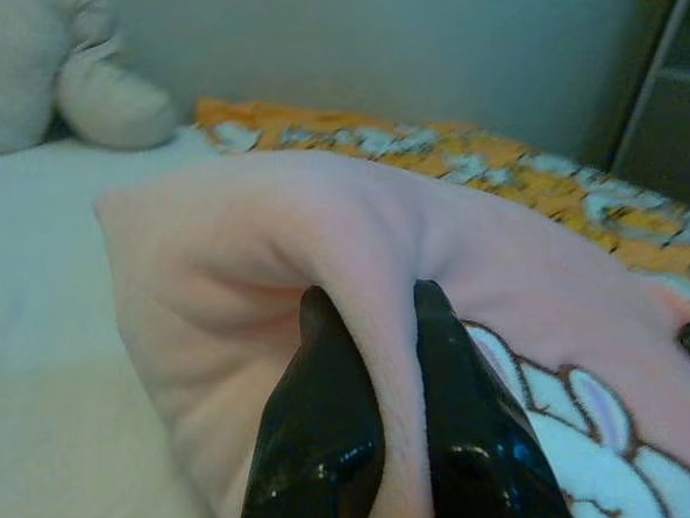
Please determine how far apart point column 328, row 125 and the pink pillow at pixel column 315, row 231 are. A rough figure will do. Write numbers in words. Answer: one hundred six centimetres
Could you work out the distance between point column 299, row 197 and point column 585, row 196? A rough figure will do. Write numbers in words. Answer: ninety-two centimetres
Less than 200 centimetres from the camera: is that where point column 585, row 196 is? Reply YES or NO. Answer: YES
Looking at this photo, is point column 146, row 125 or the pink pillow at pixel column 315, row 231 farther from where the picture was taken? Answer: point column 146, row 125
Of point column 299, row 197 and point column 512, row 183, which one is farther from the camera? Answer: point column 512, row 183
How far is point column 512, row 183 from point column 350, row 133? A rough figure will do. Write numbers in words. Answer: thirty-eight centimetres
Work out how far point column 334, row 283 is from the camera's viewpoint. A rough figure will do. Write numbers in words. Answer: seven centimetres
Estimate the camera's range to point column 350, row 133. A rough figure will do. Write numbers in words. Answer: one hundred seven centimetres
